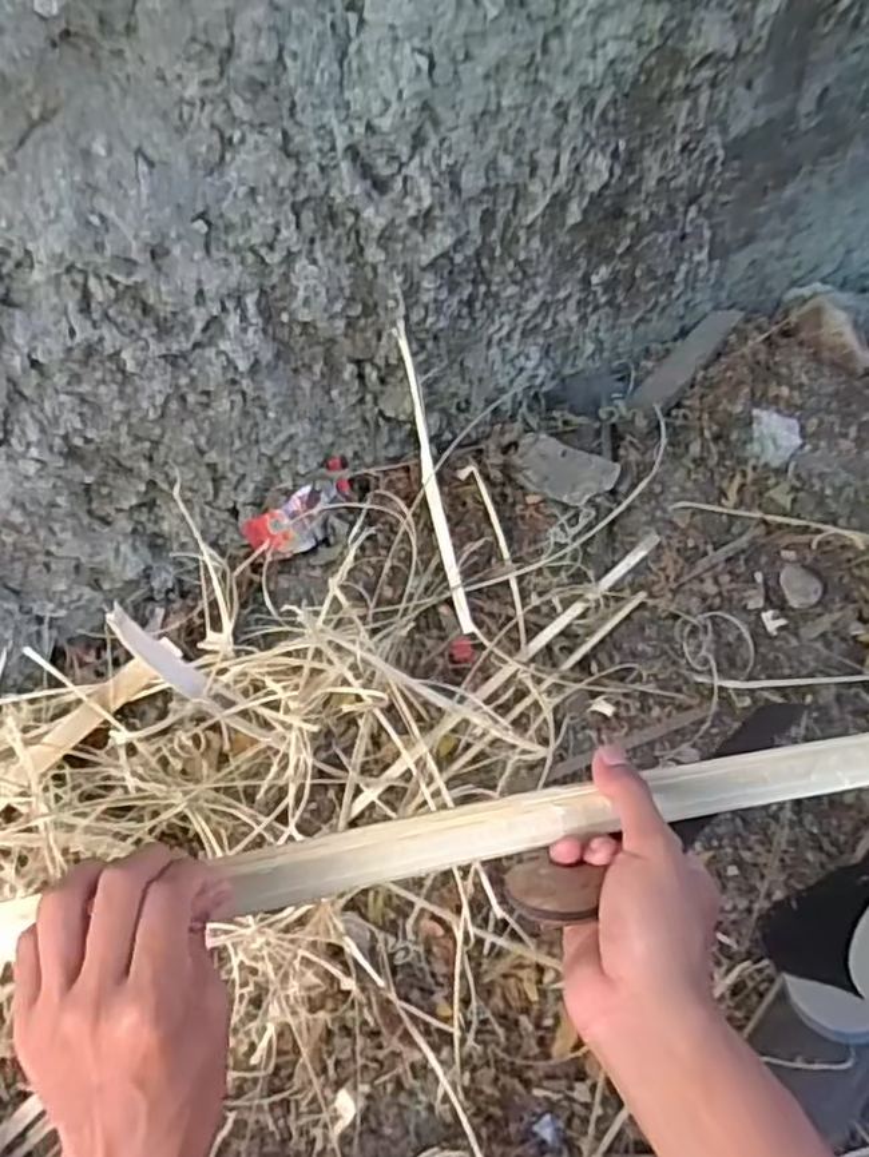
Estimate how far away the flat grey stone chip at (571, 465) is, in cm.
86.8
